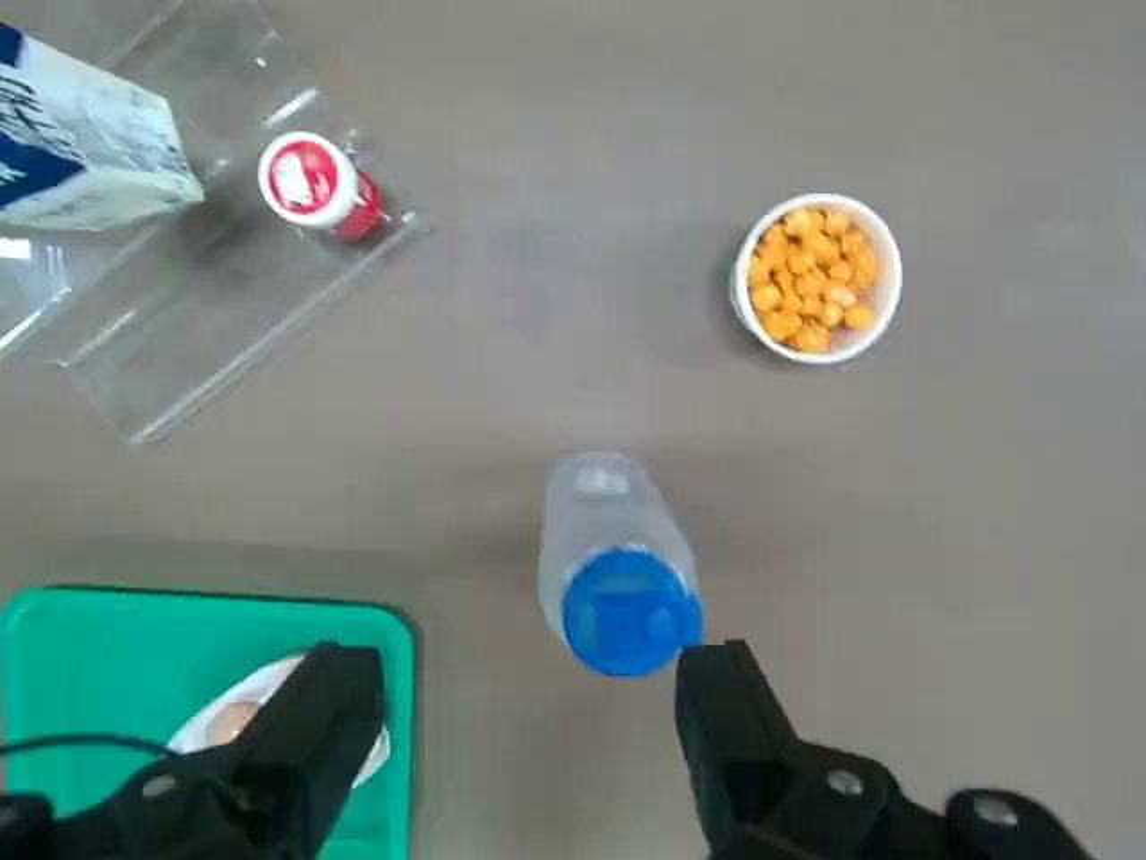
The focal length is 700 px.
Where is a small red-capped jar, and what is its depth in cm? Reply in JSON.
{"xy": [312, 187], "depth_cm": 42.6}
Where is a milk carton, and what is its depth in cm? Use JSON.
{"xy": [94, 160], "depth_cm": 35.5}
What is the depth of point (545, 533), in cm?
43.8
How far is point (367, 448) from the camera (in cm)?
56.8
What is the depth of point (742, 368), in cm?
56.6
